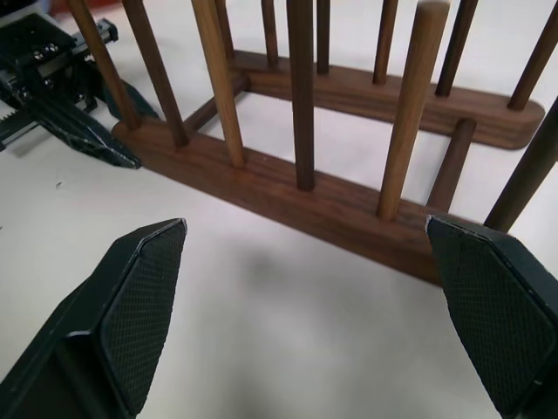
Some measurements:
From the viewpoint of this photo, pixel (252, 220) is 17.1 cm away.
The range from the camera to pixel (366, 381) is 11.6 cm.
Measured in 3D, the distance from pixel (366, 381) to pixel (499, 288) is 6.5 cm.
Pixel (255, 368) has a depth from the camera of 12.4 cm.
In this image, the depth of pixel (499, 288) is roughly 7.0 cm.
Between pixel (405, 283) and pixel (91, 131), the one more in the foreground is pixel (405, 283).
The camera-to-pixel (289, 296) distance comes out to 14.2 cm.
